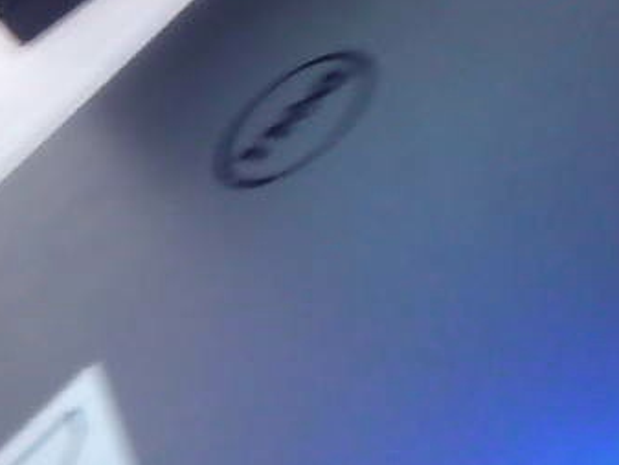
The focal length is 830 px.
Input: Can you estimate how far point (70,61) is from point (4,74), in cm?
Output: I'd say 2 centimetres.
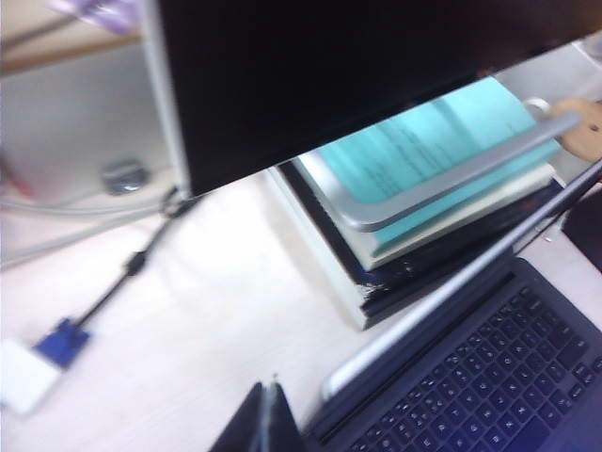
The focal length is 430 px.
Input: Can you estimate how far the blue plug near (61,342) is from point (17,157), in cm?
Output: I'd say 17 centimetres.
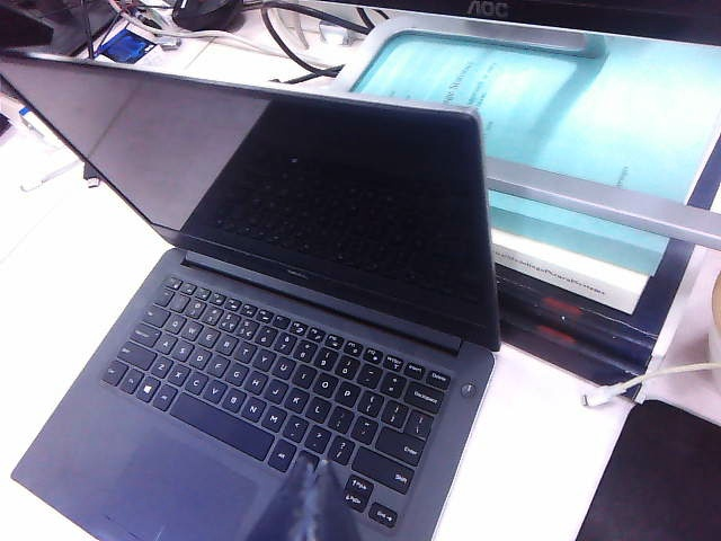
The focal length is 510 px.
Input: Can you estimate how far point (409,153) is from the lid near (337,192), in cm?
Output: I'd say 6 centimetres.
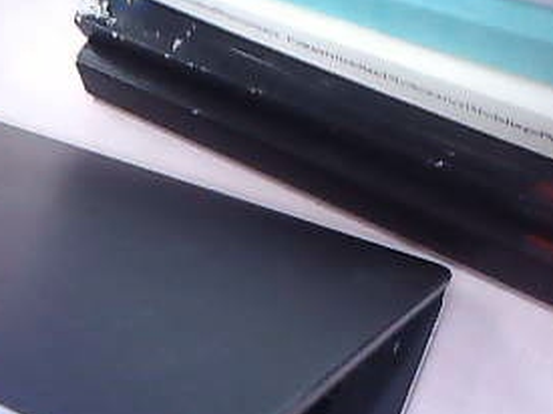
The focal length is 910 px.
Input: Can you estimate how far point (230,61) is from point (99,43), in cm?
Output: I'd say 7 centimetres.
